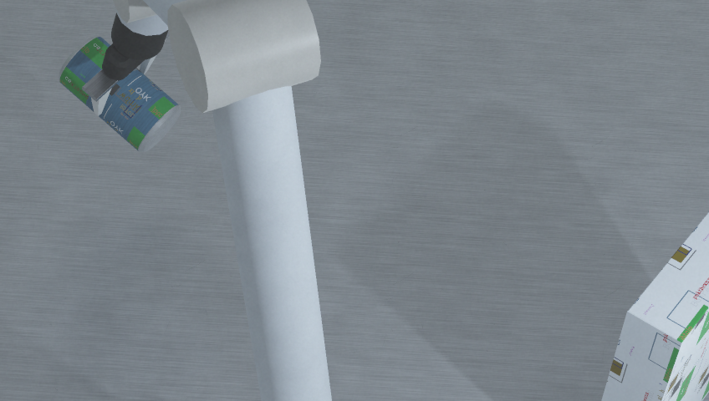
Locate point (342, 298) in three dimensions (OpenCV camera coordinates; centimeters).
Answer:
(-1.3, 10.8, 149.0)

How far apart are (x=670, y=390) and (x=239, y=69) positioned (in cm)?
52.3

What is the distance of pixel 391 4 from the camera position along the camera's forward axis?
1830 mm

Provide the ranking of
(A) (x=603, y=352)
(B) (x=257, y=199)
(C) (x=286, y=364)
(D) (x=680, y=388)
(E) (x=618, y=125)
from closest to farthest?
(B) (x=257, y=199) → (C) (x=286, y=364) → (D) (x=680, y=388) → (A) (x=603, y=352) → (E) (x=618, y=125)

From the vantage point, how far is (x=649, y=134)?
1675 millimetres

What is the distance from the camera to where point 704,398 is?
141.3 cm

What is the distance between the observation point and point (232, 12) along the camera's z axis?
3.014 feet

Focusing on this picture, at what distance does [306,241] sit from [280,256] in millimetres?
26

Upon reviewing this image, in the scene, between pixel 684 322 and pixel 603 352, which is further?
pixel 603 352

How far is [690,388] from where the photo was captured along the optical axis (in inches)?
50.95

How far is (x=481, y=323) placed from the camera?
1.472m

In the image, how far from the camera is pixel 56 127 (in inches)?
65.21

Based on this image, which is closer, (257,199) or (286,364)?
(257,199)

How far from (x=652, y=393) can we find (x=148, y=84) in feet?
2.022

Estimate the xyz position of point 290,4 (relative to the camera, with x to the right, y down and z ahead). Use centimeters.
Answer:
(-4.4, -13.5, 93.0)

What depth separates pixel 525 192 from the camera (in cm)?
160.4

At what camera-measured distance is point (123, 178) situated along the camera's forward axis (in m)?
1.602

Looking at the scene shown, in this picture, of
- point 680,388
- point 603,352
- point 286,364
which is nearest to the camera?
point 286,364

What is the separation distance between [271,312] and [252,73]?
218mm

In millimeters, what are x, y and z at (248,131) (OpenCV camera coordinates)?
(-75, -49, 962)

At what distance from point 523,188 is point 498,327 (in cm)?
21.1

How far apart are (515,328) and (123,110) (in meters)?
0.481

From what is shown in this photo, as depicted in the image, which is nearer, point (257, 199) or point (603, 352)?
point (257, 199)
